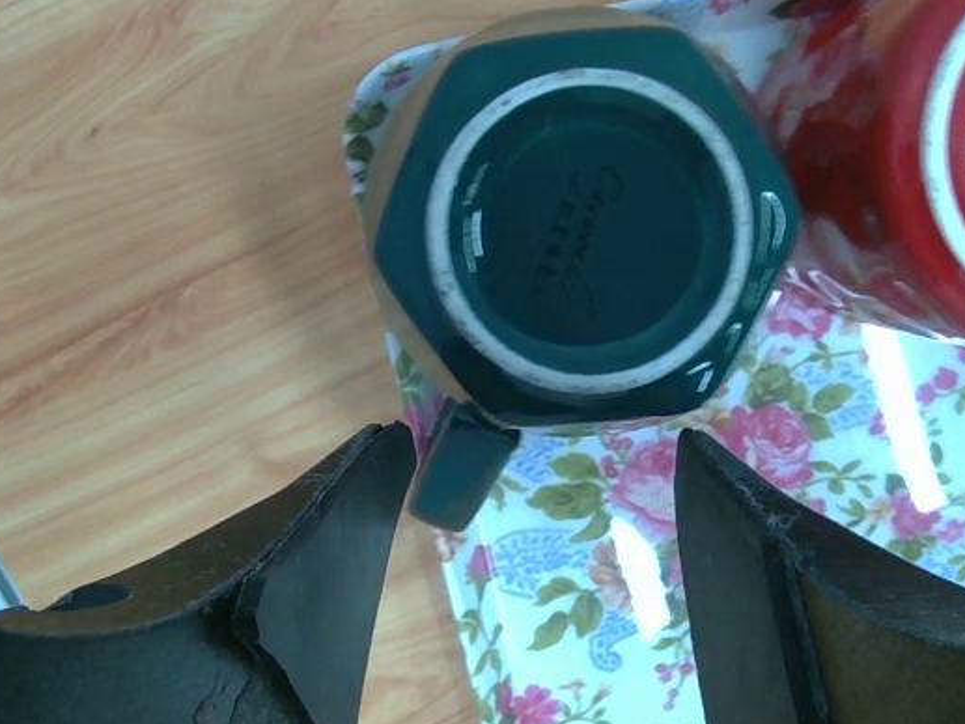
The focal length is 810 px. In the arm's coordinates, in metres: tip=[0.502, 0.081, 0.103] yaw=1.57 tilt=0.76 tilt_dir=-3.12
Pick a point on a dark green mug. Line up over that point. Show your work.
Dark green mug: at (583, 213)
Where the gripper would land: (537, 373)
Gap right in the image ~ 0.007 m
Gap up in the image ~ 0.041 m
Image right, in the arm's axes = (cos(yaw), sin(yaw)) = (cos(1.57), sin(1.57)) = (0.001, 1.000)
Image up, in the arm's axes = (-sin(yaw), cos(yaw)) = (-1.000, 0.001)
Move = gap right * image right + gap up * image up = 0.007 * (0.001, 1.000) + 0.041 * (-1.000, 0.001) = (-0.041, 0.007) m
New position = tip + move = (0.502, 0.081) + (-0.041, 0.007) = (0.461, 0.088) m
Length of the move = sqrt((-0.041)**2 + 0.007**2) = 0.042 m
Lined up before the move (within 0.02 m)? 0.042 >= 0.02, so no
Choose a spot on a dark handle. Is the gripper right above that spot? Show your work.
Dark handle: at (475, 445)
Where the gripper would land: (537, 373)
Gap right in the image ~ -0.012 m
Gap up in the image ~ -0.004 m
Image right, in the arm's axes = (cos(yaw), sin(yaw)) = (cos(1.57), sin(1.57)) = (0.001, 1.000)
Image up, in the arm's axes = (-sin(yaw), cos(yaw)) = (-1.000, 0.001)
Move = gap right * image right + gap up * image up = -0.012 * (0.001, 1.000) + (-0.004) * (-1.000, 0.001) = (0.004, -0.012) m
New position = tip + move = (0.502, 0.081) + (0.004, -0.012) = (0.506, 0.069) m
Length of the move = sqrt(0.004**2 + (-0.012)**2) = 0.013 m
Lined up (within 0.02 m)? 0.013 < 0.02, so yes
